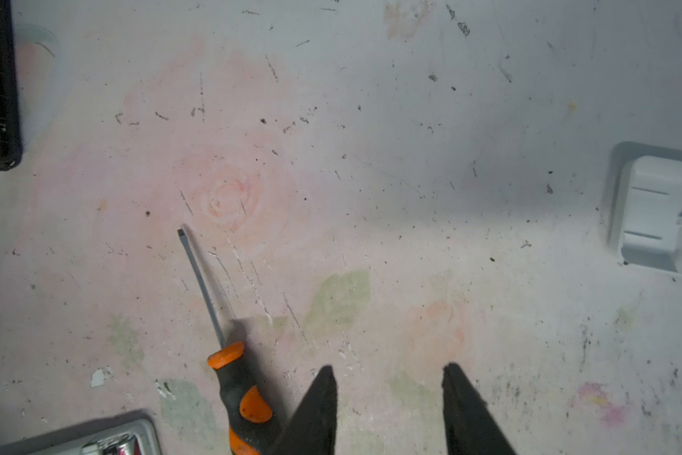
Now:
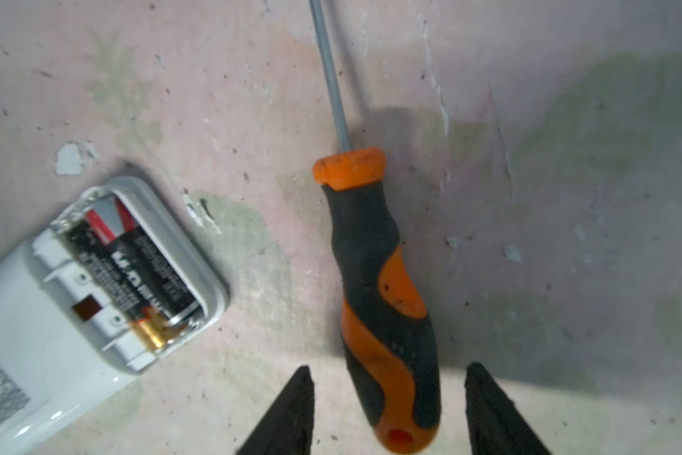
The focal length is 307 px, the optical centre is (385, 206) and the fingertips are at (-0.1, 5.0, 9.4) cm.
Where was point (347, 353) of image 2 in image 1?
[233, 454]
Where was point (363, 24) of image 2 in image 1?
[227, 286]
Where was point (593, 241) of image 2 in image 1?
[350, 358]
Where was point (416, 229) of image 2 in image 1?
[269, 373]
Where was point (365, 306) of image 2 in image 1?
[235, 424]
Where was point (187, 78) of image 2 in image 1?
[154, 325]
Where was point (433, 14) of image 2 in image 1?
[254, 277]
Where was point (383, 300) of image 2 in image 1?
[242, 418]
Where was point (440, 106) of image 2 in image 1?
[266, 313]
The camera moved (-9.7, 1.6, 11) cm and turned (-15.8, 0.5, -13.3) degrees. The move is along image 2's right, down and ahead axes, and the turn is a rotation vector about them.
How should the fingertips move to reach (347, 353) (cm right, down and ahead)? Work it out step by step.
Same point in image 1: (233, 454)
Lens distortion: small
With the camera's turn undone = (233, 454) rotated by (15.8, -0.5, 13.3) degrees = (215, 305)
Disparity in x = 215 − 347 = -132 px
Pixels from centre = 215 − 385 = -170 px
Depth = (focal length × move right − pixels from centre × move ahead) ÷ disparity = (307 × (-9.7) − (-170) × 11) ÷ (-132) = (-2977.9 − (-1870)) ÷ (-132) = -1107.9 ÷ (-132) = 8.4 cm
Right of the camera ≈ -1.0 cm
Down from the camera ≈ 3.8 cm
Offset = (right, down, depth) − fingertips = (-1.0, 3.8, 8.4) − (-0.1, 5.0, 9.4) = (-0.9, -1.2, -1.0) cm
Would closing now pinch that exact spot? maybe
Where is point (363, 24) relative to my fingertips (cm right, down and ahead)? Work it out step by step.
Same point in image 1: (227, 286)
Lens distortion: small
With the camera's turn undone = (227, 286) rotated by (15.8, -0.5, 13.3) degrees = (222, 163)
Disparity in x = 222 − 363 = -141 px
Pixels from centre = 222 − 385 = -163 px
Depth = (focal length × move right − pixels from centre × move ahead) ÷ disparity = (307 × (-9.7) − (-163) × 11) ÷ (-141) = (-2977.9 − (-1793)) ÷ (-141) = -1184.9 ÷ (-141) = 8.4 cm
Right of the camera ≈ -0.6 cm
Down from the camera ≈ -4.7 cm
Offset = (right, down, depth) − fingertips = (-0.6, -4.7, 8.4) − (-0.1, 5.0, 9.4) = (-0.5, -9.7, -1.0) cm
Would closing now pinch that exact spot? no
